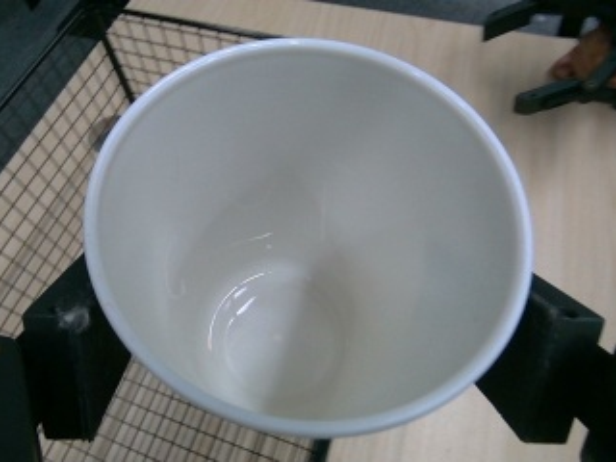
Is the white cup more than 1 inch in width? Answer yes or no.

yes

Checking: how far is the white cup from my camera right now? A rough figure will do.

5 inches

